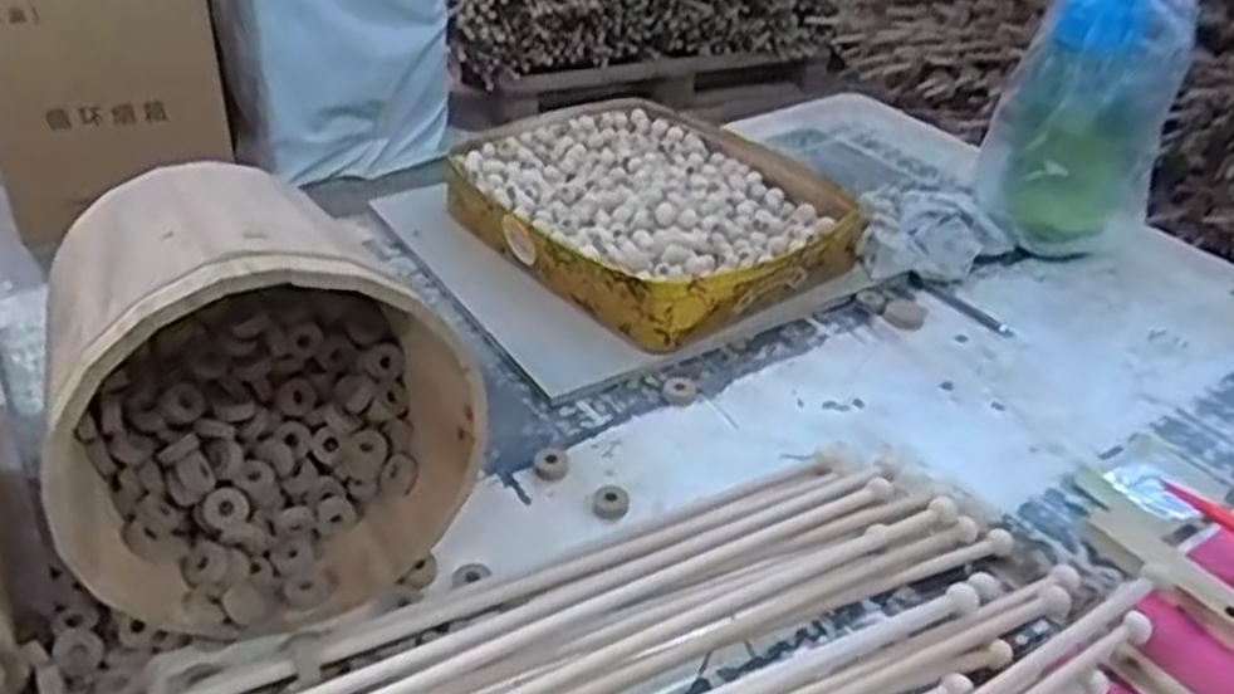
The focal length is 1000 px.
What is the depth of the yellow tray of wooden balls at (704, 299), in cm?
101.1
